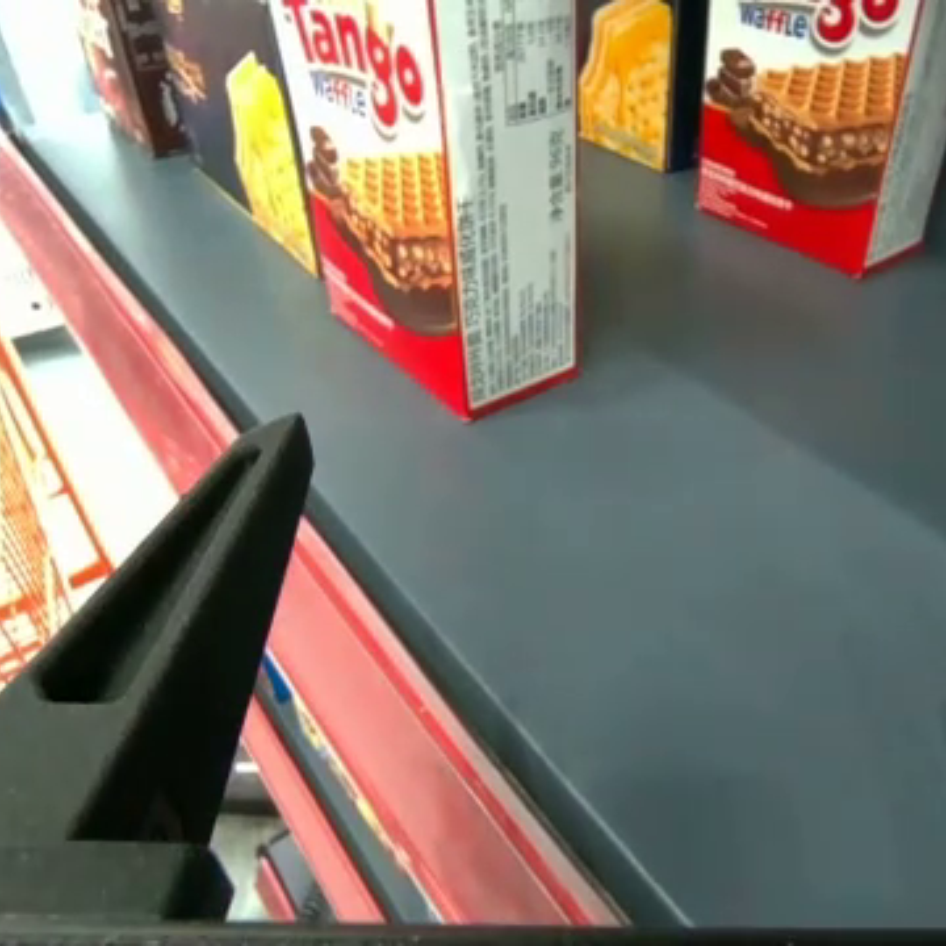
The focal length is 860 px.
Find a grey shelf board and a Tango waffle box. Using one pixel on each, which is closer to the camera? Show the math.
Grey shelf board: pixel (674, 561), depth ≈ 23.1 cm
Tango waffle box: pixel (836, 69), depth ≈ 32.3 cm
Depths: 23.1 < 32.3
Closer: grey shelf board
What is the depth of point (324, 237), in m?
0.303
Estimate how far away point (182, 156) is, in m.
0.459
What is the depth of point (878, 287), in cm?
34.6
